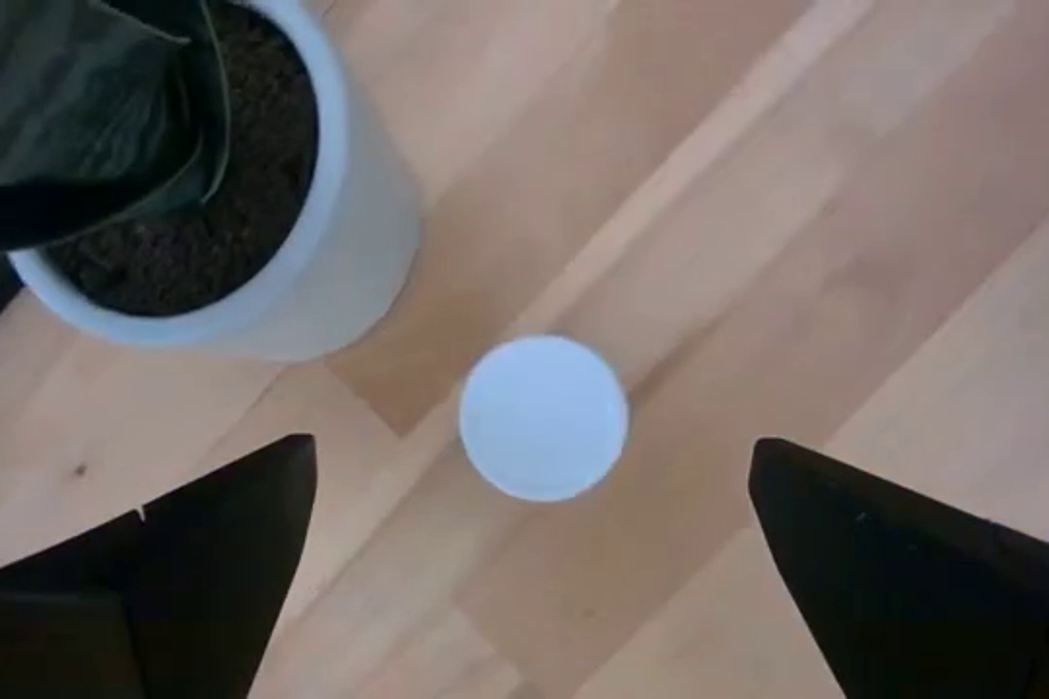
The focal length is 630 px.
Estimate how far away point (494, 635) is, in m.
0.201
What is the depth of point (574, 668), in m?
0.197
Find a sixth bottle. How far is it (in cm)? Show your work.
Position in the image: (544, 414)
Edges: (459, 418), (628, 418)
Size in the image = 628 - 459 = 169 px
True size ~ 3.6 cm
Depth = focal length * true size / size in the image = 630 * 3.6 / 169 = 13.4 cm
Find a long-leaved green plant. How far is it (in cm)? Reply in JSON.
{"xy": [156, 167], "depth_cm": 12.0}
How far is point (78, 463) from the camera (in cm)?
22.6
